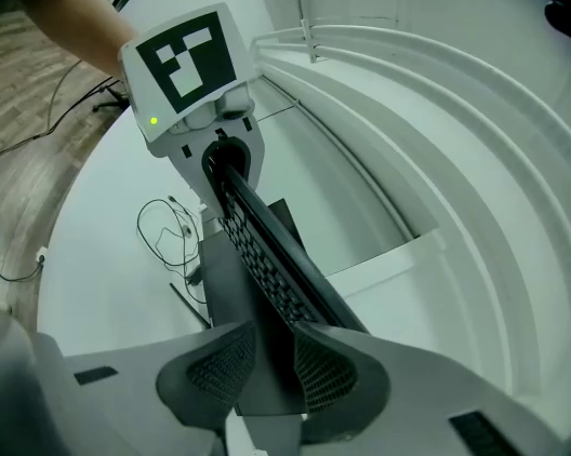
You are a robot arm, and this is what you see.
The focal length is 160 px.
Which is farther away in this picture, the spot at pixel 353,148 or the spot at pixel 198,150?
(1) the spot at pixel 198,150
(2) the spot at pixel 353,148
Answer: 2
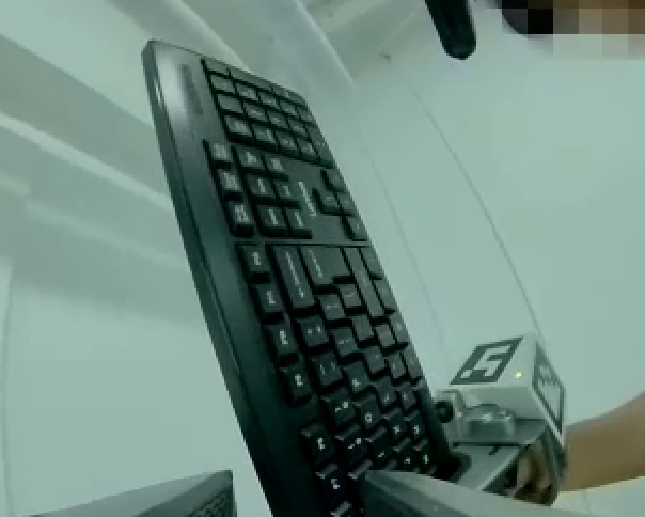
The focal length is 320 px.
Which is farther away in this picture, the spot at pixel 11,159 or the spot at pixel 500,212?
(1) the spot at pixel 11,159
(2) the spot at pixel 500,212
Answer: 2
